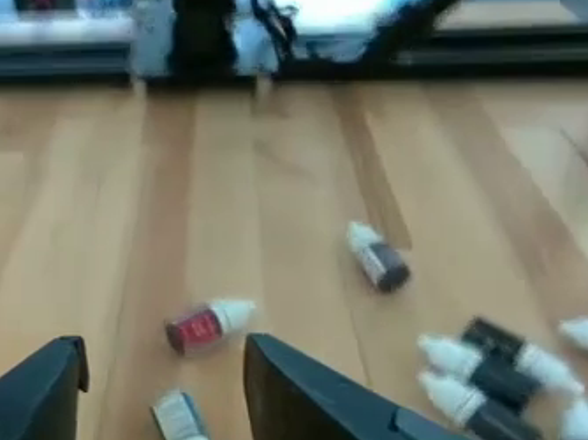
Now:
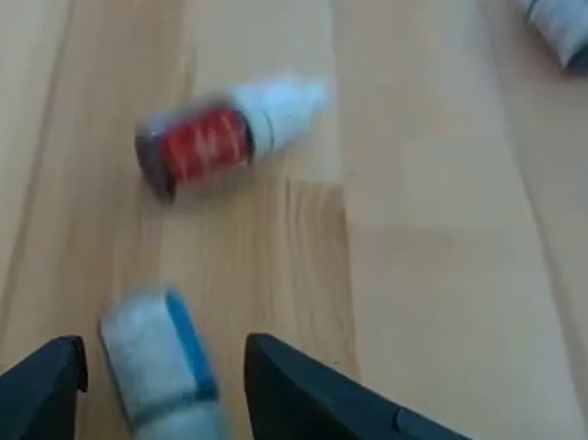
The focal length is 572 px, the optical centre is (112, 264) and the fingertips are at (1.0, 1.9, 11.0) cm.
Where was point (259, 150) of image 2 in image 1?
[224, 332]
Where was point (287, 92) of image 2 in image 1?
[237, 304]
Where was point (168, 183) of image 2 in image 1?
[181, 346]
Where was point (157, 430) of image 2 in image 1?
out of view
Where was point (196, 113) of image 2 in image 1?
[194, 312]
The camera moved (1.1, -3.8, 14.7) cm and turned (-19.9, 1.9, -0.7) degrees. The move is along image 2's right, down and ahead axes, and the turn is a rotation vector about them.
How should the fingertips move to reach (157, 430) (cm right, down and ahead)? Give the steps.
Match in image 1: out of view, so can't triangulate
Depth ~ 10.1 cm
Right of the camera = (x - centre x) * depth / focal length = (157 - 112) * 10.1 / 572 = 0.8 cm
Down from the camera = (y - centre y) * depth / focal length = (430 - 264) * 10.1 / 572 = 2.9 cm
Offset = (right, down, depth) - fingertips = (0.8, 2.9, 10.1) - (1.0, 1.9, 11.0) = (-0.2, 1.0, -0.9) cm
Would the fingertips close on that exact spot? yes
